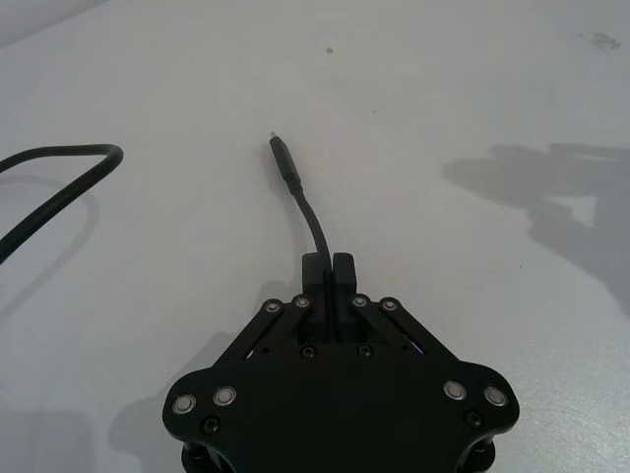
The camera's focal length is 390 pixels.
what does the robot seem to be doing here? it seems to be holding a cable by its end over a white surface.
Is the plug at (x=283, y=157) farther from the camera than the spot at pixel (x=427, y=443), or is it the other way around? the plug at (x=283, y=157)
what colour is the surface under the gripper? white or light grey
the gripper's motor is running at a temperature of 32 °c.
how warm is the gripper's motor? 32 °c
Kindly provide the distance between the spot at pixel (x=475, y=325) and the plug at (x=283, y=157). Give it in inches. 5.4 in
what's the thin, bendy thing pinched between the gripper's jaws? a cable
